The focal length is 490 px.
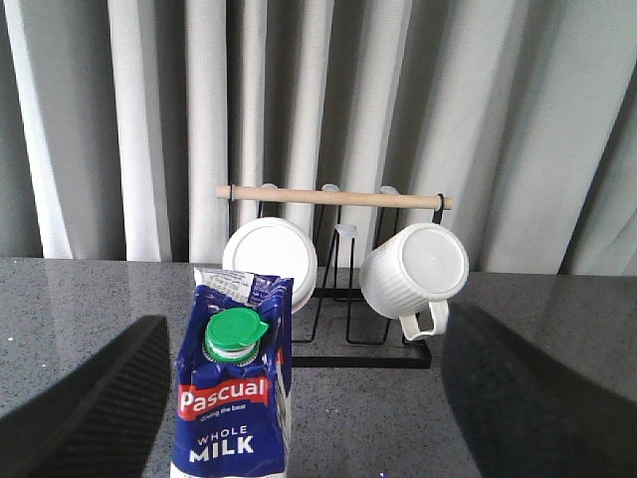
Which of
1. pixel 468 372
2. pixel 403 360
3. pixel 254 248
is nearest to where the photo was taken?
pixel 468 372

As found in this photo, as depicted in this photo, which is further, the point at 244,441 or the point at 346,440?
the point at 346,440

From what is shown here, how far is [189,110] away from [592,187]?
58.8 centimetres

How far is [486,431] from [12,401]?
49.4 centimetres

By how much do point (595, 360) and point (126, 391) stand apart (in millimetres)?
623

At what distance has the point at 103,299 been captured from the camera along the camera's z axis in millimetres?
598

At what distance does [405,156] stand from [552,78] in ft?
0.679

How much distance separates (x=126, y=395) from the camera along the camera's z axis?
0.086m

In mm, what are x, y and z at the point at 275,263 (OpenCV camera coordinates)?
(-40, 42, 443)

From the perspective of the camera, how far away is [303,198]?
19.92 inches

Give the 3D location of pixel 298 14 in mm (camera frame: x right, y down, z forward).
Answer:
(-24, -230, 558)

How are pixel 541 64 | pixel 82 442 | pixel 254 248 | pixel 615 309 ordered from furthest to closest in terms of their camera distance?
pixel 615 309 > pixel 541 64 > pixel 254 248 > pixel 82 442

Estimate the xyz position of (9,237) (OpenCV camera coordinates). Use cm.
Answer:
(-41.9, 2.8, 66.7)

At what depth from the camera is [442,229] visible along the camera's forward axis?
475mm

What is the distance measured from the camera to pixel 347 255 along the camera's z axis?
699mm

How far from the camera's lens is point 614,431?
0.216 ft

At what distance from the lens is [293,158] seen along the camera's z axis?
0.629m

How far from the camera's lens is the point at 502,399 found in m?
0.086

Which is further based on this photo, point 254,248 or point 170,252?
point 170,252

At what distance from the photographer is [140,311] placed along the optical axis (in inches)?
23.07

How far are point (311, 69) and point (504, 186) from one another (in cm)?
34.0

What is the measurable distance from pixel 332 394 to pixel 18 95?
51.3 cm

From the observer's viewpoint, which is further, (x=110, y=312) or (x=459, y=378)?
(x=110, y=312)
